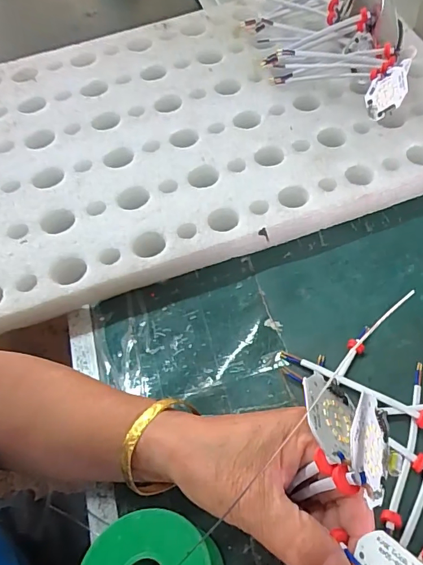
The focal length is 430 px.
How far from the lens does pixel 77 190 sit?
0.45 metres

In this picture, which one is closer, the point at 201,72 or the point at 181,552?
the point at 181,552

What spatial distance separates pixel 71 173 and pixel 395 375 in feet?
1.20

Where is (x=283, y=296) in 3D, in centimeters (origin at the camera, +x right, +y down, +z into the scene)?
(6.8, 1.4, 38.9)

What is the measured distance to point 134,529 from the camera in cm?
23.6

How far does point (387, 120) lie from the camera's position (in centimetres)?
44.9

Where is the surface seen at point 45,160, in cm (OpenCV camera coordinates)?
(-16.4, -12.2, 48.2)

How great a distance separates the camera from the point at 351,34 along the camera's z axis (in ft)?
1.59

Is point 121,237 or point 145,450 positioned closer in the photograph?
point 145,450

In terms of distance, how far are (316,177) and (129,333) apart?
228 millimetres

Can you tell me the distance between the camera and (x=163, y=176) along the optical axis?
1.448 feet

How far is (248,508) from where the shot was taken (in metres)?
0.20

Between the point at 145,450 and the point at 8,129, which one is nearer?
the point at 145,450

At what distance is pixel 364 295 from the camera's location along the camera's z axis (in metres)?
0.38

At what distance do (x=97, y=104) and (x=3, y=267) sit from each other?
221 mm

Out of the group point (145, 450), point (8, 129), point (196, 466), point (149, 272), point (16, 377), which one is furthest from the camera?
point (8, 129)

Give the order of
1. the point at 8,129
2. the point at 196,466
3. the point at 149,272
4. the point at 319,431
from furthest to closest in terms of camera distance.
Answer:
the point at 8,129 > the point at 149,272 > the point at 196,466 > the point at 319,431

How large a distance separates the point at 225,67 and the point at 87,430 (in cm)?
42.8

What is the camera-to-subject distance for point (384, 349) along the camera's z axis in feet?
1.13

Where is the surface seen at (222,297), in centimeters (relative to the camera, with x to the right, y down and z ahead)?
(1.3, 1.5, 40.0)

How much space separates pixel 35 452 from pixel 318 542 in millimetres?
195

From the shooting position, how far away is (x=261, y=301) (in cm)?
39.1

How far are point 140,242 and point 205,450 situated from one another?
0.739 ft
